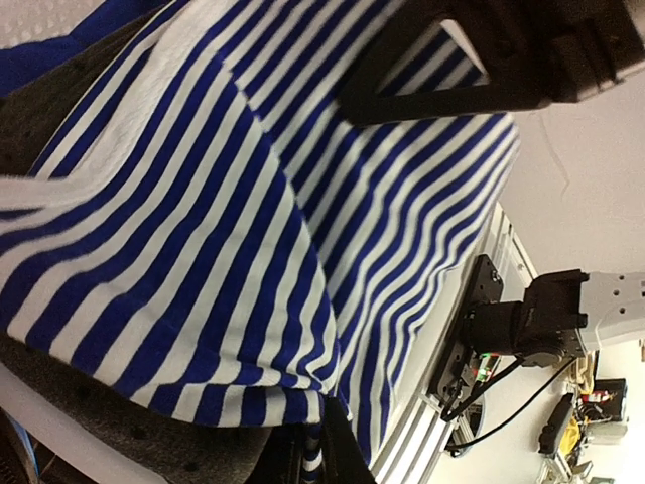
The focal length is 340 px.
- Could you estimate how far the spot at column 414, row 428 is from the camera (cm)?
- 29.8 cm
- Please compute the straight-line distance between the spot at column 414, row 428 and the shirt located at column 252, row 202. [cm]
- 29.0 cm
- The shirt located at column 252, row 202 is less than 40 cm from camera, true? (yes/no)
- yes
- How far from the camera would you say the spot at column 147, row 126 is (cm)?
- 11.5 cm
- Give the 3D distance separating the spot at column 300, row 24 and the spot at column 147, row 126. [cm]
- 7.7 cm
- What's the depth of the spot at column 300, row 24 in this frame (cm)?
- 12.9 cm
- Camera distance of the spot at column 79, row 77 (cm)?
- 11.8 cm
